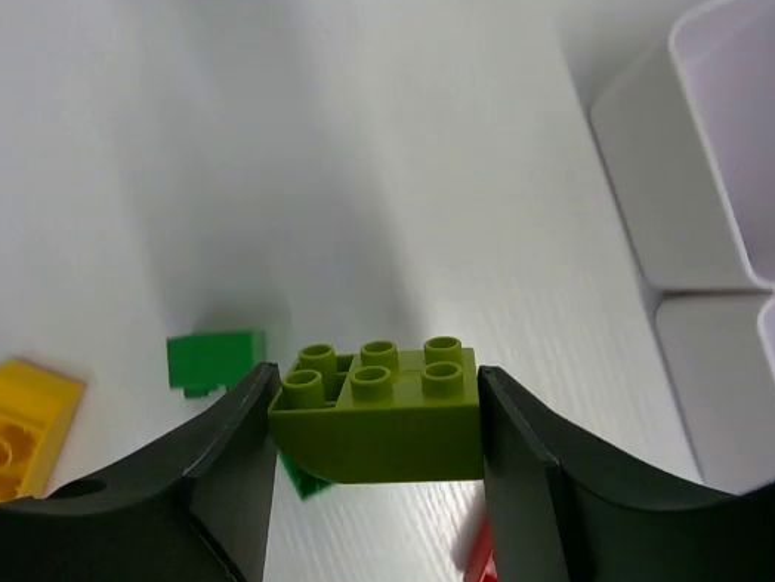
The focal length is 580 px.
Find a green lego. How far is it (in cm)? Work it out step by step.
Position in the image: (386, 413)
Endpoints: (270, 420), (478, 406)
Size in the image = sqrt((478 - 270)**2 + (420 - 406)**2) = 208 px
Actual size ~ 4.5 cm
Depth = focal length * actual size / size in the image = 580 * 4.5 / 208 = 12.5 cm
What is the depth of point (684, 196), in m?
0.21
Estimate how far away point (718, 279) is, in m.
0.20
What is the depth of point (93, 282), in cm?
24.1
